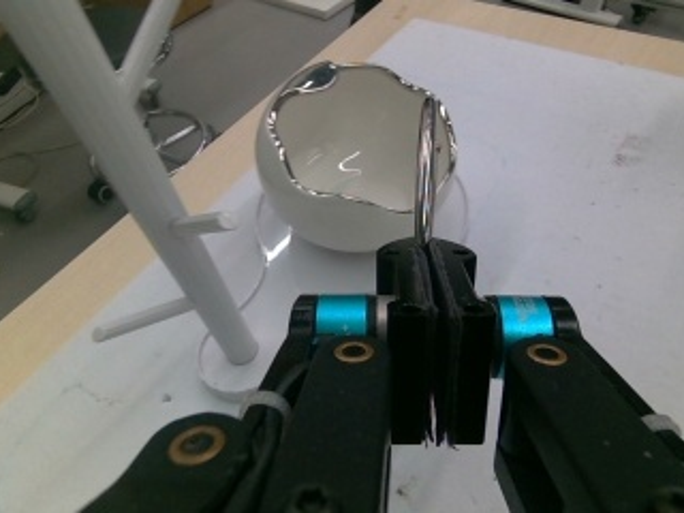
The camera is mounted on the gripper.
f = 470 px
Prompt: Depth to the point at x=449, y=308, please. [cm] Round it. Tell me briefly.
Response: The point at x=449, y=308 sits about 8cm away.

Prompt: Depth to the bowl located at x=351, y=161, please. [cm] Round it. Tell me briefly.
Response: The bowl located at x=351, y=161 sits about 34cm away.

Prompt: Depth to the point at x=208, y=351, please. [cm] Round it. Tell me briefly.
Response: The point at x=208, y=351 sits about 30cm away.

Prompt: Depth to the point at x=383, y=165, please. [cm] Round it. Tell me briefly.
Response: The point at x=383, y=165 sits about 34cm away.

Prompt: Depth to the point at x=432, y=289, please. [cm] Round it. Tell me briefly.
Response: The point at x=432, y=289 sits about 9cm away.

